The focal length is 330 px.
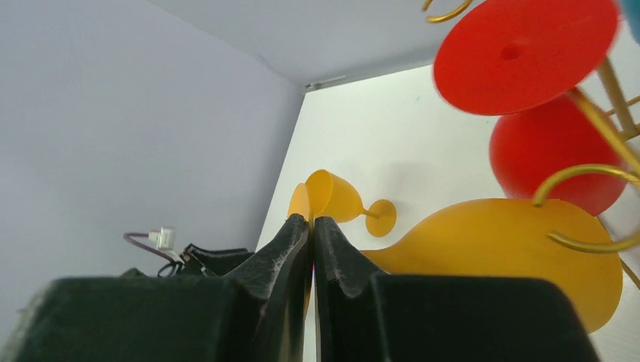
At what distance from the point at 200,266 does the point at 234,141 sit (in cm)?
46.4

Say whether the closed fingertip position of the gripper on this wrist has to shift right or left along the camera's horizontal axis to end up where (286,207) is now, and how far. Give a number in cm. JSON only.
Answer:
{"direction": "left", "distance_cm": 8.3}

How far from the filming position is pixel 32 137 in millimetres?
684

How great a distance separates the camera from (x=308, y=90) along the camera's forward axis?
1.049 metres

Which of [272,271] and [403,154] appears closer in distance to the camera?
[272,271]

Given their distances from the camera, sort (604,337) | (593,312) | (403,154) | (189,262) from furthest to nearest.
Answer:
(403,154), (189,262), (604,337), (593,312)

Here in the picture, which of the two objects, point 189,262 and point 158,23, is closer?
point 189,262

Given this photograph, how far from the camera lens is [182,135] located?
34.16 inches

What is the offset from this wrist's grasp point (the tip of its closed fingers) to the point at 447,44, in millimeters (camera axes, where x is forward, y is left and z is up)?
(28, -74, 92)

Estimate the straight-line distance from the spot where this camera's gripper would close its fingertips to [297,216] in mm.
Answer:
16

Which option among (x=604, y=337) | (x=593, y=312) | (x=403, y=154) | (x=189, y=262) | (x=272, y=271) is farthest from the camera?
(x=403, y=154)

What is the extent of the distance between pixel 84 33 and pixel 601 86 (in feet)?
3.151

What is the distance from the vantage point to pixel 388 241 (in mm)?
602

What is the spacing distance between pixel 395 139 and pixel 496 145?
0.444 metres

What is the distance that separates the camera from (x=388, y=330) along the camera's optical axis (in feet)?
0.107

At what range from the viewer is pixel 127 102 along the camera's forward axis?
0.783 metres

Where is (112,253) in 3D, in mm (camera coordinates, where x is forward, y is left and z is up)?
(794, 505, -181)

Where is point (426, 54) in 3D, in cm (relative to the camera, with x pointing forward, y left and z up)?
(68.7, -23.2, 26.5)

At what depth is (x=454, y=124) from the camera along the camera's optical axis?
56.7 cm

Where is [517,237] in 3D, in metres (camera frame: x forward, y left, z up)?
(0.169, -0.104, -0.030)

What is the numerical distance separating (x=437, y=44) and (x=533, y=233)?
0.572m

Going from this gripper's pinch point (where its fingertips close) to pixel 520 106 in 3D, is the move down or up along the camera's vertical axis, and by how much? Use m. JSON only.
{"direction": "up", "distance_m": 0.049}

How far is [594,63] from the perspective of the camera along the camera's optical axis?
0.122 metres

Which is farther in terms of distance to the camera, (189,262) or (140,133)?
(140,133)

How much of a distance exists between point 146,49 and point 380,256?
0.850m

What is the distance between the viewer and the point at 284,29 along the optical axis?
759 mm

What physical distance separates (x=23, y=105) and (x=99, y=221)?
289 millimetres
